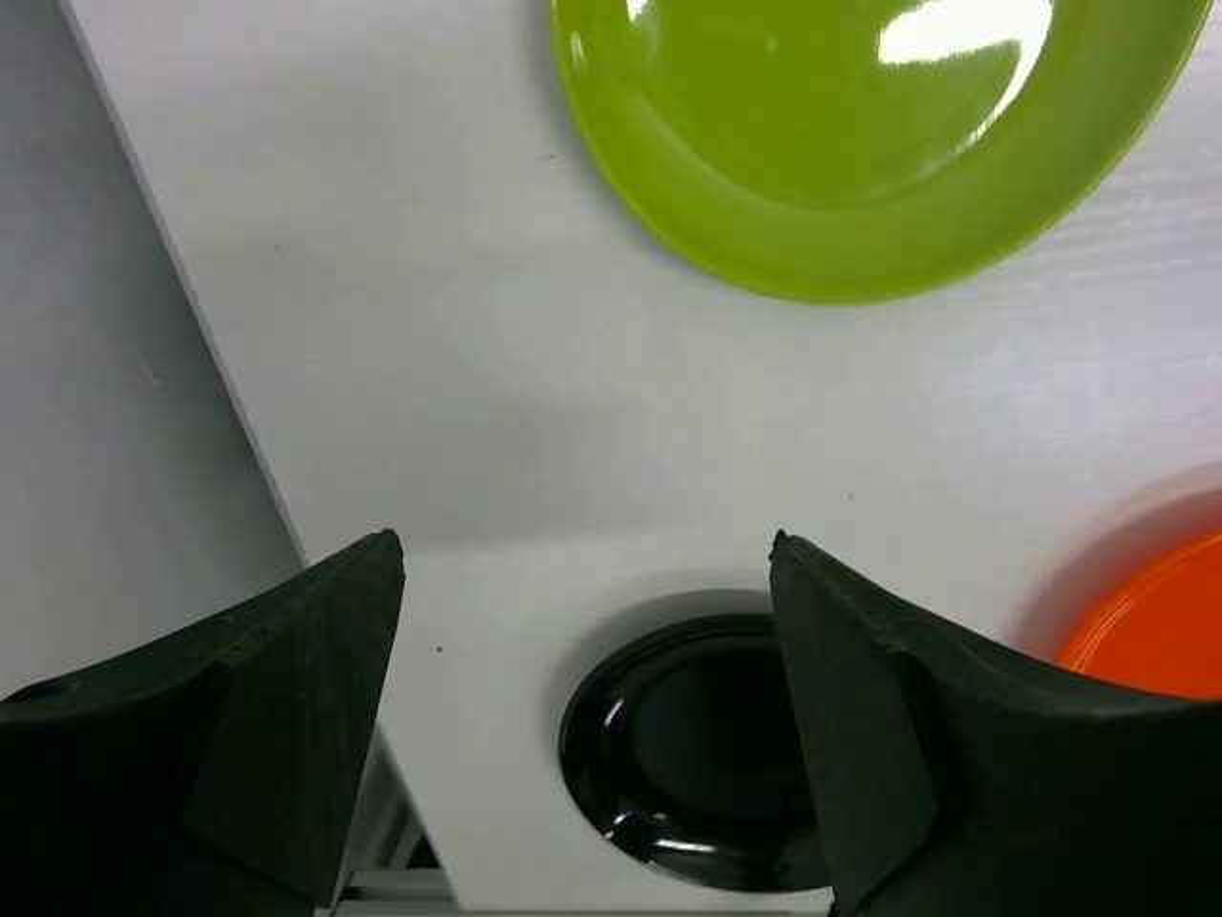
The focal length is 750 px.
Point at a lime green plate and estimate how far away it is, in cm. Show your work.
Pixel: (829, 151)
Edges: (590, 150), (1123, 150)
Apparent span = 1123 − 590 = 533 px
Real span ≈ 13.3 cm
Depth = focal length × real span ÷ apparent span = 750 × 13.3 ÷ 533 = 18.7 cm
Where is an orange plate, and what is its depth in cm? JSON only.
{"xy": [1152, 639], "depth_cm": 25.4}
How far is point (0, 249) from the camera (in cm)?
24.8
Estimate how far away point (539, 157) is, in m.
0.213
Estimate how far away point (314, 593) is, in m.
0.110
